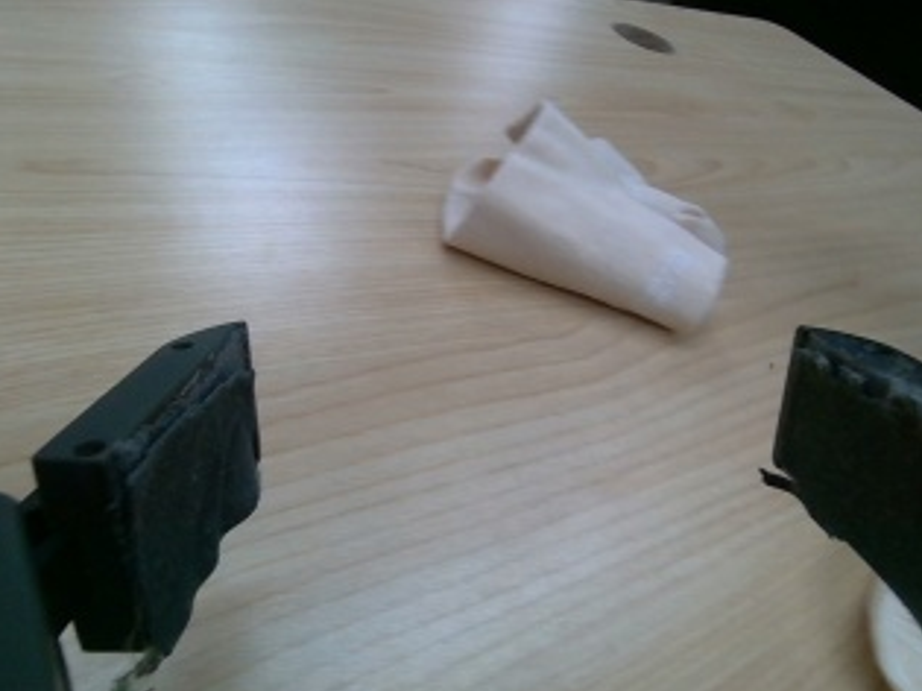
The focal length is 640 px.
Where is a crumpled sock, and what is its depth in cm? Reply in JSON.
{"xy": [581, 218], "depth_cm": 19.9}
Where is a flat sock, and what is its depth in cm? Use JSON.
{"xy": [908, 657], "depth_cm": 14.3}
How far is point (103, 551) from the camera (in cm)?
6.1
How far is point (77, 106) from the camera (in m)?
0.211
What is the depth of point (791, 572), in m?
0.155
